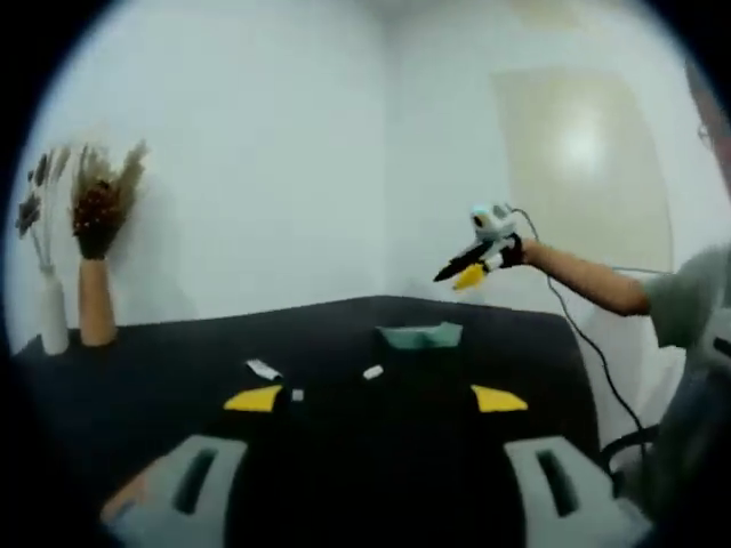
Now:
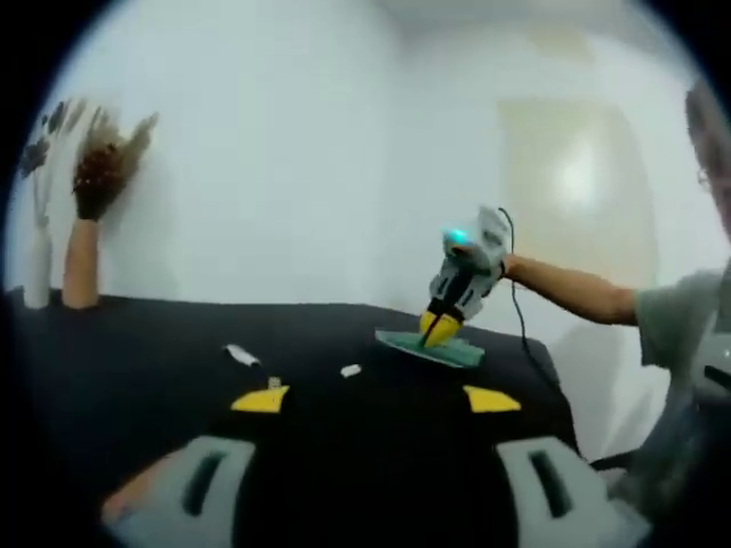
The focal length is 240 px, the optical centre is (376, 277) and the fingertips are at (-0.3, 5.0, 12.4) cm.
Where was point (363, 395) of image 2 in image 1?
[370, 395]
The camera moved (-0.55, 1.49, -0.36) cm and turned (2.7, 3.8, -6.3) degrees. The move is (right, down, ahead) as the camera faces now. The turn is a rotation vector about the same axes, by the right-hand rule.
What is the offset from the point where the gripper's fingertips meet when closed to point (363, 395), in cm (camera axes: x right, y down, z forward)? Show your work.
In image 1: (370, 395)
Lens distortion: too large to triangulate
Estimated depth: about 21.7 cm
Right of the camera: about -1.3 cm
Down from the camera: about 11.7 cm
Offset = (right, down, depth) - fingertips = (-1.3, 11.7, 21.7) - (-0.3, 5.0, 12.4) = (-1.0, 6.7, 9.3) cm
Between the fingers? no
